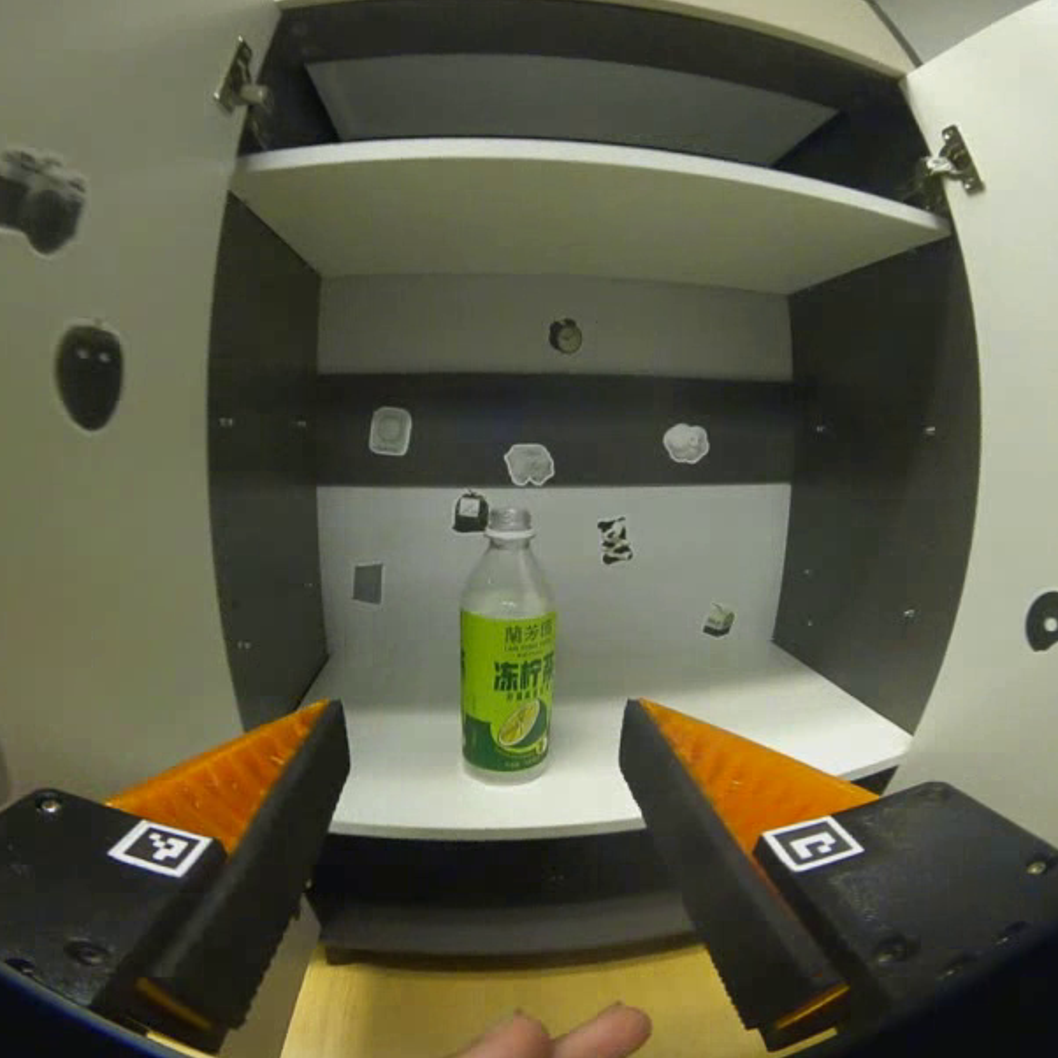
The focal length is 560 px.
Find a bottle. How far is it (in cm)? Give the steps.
Position in the image: (508, 645)
Edges: (461, 644), (556, 644)
Size in the image = 556 - 461 = 95 px
Actual size ≈ 5.7 cm
Distance from the camera = focal length · actual size / size in the image = 560 · 5.7 / 95 = 33.6 cm
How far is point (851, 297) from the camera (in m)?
0.410
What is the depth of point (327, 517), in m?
0.517
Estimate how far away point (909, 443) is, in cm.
34.3
